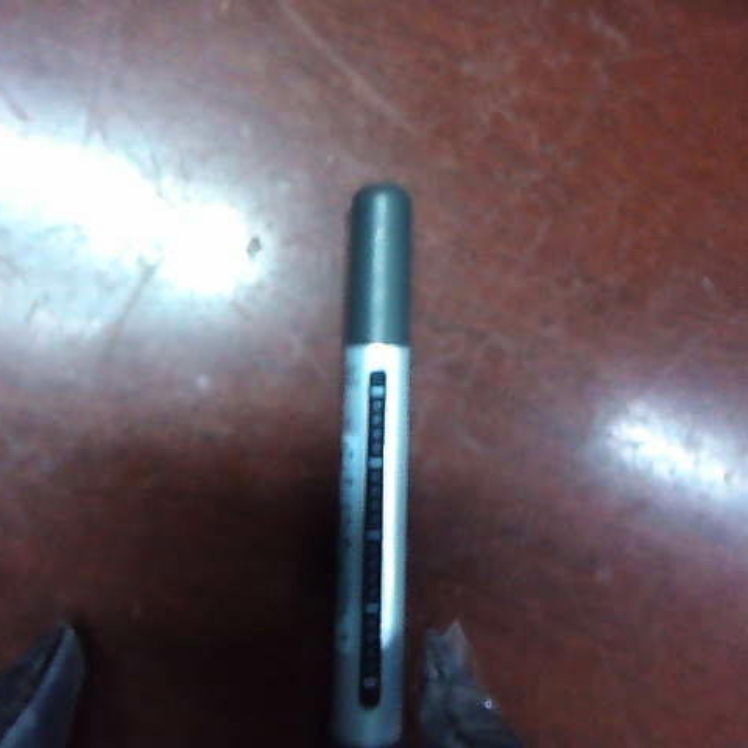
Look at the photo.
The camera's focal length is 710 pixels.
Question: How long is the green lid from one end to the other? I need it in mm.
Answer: 23 mm.

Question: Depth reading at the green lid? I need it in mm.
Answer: 102 mm.

